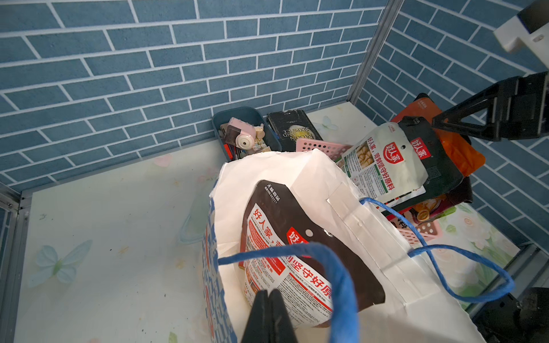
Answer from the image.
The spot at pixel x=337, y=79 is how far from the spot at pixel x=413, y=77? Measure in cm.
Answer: Roughly 25.5 cm
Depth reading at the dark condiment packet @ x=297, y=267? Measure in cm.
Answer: Roughly 19.4 cm
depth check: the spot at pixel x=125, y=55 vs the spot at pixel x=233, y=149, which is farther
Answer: The spot at pixel x=233, y=149
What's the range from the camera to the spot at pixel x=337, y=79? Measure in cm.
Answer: Roughly 78.8 cm
